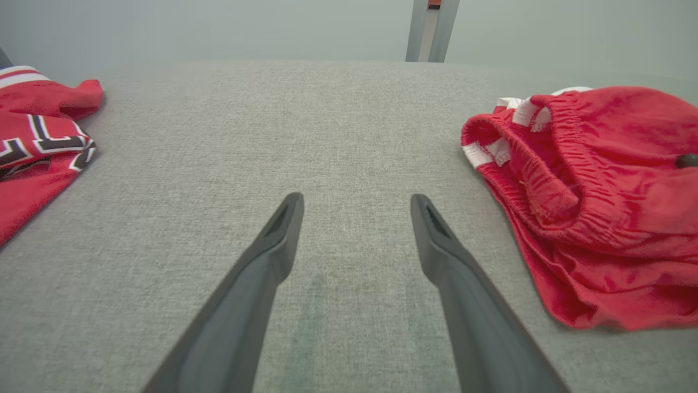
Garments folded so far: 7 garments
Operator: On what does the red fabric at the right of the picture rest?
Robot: On the grey surface
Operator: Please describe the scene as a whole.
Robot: A grey, textured surface fills most of the view, and two dark grey gripper fingers extend into it from the bottom edge. A crumpled red fabric item with some white areas lies on the right, while another red item with black and white markings is partly visible on the left. A pale background and a grey upright structure appear at the top.
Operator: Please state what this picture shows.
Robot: The picture shows two gripper fingers above a grey fabric-like surface, with a piece of red fabric on either side.
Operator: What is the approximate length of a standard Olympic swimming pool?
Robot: A standard Olympic swimming pool is 50 metres long.
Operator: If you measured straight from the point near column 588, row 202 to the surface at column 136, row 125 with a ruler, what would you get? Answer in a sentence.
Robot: That's roughly 322 mm.
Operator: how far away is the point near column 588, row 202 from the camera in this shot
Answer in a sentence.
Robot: The depth is 122 mm.
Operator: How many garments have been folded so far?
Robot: Seven garments have been folded so far.
